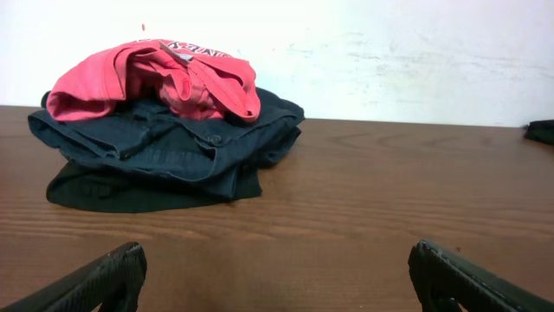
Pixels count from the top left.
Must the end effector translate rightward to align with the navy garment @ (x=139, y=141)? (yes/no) no
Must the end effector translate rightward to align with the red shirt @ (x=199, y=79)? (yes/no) no
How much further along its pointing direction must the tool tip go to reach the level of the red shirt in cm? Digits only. 24.3
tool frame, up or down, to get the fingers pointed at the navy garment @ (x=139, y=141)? down
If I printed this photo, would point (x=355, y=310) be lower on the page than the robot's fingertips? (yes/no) yes
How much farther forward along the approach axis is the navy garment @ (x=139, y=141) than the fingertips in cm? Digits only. 20.0
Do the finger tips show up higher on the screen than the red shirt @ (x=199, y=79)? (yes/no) no
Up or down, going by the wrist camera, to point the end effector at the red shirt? up
